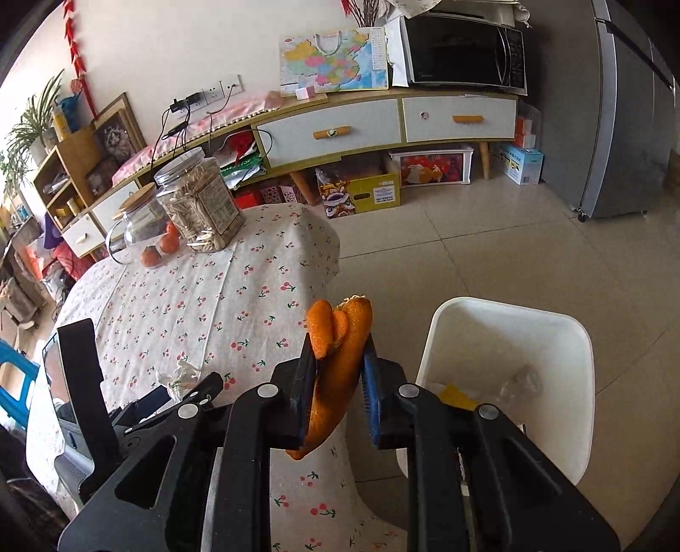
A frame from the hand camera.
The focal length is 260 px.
1. Let me know the depth of the white bin at (552, 336).
Options: 49.3 centimeters | 25.5 centimeters
25.5 centimeters
2. Let me know the depth of the orange peel at (340, 336).
Options: 5.1 centimeters | 10.9 centimeters | 50.4 centimeters | 23.5 centimeters
10.9 centimeters
3. Let me know the depth of the spot at (435, 320).
Options: 28.3 centimeters | 57.9 centimeters
28.3 centimeters
4. Let me know the depth of the tissue at (181, 376).
Options: 41.9 centimeters | 20.2 centimeters | 180.0 centimeters | 86.9 centimeters
20.2 centimeters
5. Let me know the depth of the spot at (339, 209).
Options: 89.5 centimeters | 183.4 centimeters | 376.1 centimeters
89.5 centimeters
6. Let me know the depth of the spot at (489, 175).
Options: 10.3 centimeters | 92.3 centimeters | 44.4 centimeters | 21.3 centimeters
92.3 centimeters
7. How much greater is the camera distance to the spot at (299, 106) than to the spot at (304, 462)?
Options: 34.8 centimeters | 52.7 centimeters | 22.9 centimeters
52.7 centimeters
